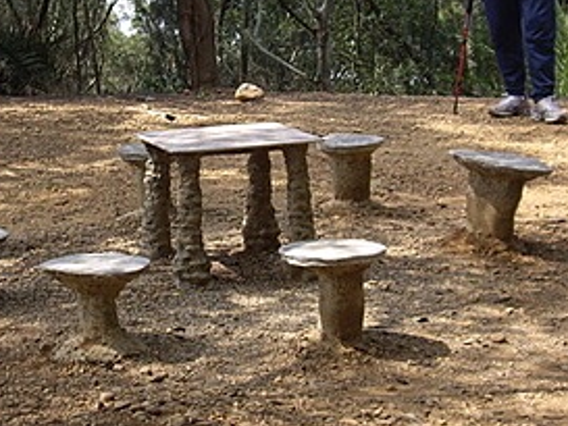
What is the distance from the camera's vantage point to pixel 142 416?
3.90m

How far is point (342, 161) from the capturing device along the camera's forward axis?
611cm

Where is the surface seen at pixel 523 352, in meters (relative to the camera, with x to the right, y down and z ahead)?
(0.77, 0.45, 4.44)

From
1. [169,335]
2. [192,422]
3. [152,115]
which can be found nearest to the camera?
[192,422]

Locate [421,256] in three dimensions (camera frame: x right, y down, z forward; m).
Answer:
(0.55, 0.17, 5.48)

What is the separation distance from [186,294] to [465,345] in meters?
1.10

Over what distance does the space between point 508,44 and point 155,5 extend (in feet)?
55.5

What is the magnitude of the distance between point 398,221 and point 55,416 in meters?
2.46

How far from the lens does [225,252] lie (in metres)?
5.45

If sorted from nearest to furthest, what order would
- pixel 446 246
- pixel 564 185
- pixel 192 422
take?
pixel 192 422 → pixel 446 246 → pixel 564 185

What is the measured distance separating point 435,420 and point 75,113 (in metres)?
5.63

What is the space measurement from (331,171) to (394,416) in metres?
2.71

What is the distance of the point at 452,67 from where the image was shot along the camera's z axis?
21.8 metres

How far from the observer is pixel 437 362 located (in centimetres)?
433

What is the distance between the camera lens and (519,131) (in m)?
7.93

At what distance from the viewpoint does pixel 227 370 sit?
4.23m

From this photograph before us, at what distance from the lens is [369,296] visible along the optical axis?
196 inches

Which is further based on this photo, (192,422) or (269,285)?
(269,285)

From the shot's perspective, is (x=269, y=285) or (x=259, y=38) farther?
(x=259, y=38)

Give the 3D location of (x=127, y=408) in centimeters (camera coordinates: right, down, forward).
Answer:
(-46, 58, 396)

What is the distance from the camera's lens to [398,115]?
880 centimetres

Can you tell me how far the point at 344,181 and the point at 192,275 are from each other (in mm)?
1328

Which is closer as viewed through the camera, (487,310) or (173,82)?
(487,310)
